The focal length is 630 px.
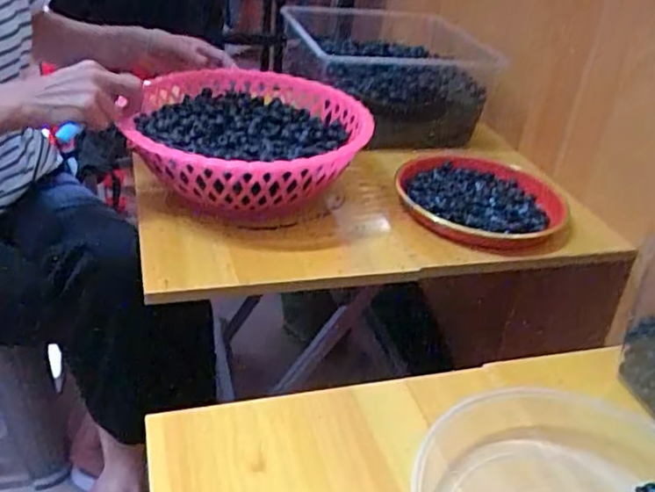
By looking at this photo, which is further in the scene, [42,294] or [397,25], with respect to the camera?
[397,25]

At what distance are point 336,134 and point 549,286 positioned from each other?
1.344ft

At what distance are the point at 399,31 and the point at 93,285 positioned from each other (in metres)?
0.819

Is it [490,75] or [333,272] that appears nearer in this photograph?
[333,272]

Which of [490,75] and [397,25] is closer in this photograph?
[490,75]

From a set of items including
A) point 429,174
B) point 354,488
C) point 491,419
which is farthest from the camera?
point 429,174

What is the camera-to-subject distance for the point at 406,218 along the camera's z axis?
79.3 cm

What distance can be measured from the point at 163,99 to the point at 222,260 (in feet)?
0.880

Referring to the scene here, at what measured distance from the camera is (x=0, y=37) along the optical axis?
0.790m

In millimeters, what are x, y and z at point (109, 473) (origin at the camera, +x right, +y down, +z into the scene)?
(-286, 298, 831)

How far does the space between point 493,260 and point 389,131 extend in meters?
0.382

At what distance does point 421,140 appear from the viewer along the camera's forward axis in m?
1.076

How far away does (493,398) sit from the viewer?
0.488 m

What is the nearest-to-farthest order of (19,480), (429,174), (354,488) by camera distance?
(354,488) → (429,174) → (19,480)

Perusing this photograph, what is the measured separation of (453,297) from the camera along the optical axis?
100.2 cm

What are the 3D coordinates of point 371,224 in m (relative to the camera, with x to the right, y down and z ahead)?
(0.055, -0.027, 0.794)

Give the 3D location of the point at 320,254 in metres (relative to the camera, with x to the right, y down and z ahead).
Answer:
(-0.009, 0.010, 0.724)

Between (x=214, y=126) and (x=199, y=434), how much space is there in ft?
1.442

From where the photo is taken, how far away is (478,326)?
1026 mm

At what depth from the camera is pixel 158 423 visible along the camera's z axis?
1.589ft

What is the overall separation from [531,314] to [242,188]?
0.550 m

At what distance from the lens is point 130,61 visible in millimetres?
933

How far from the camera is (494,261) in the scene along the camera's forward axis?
29.15 inches
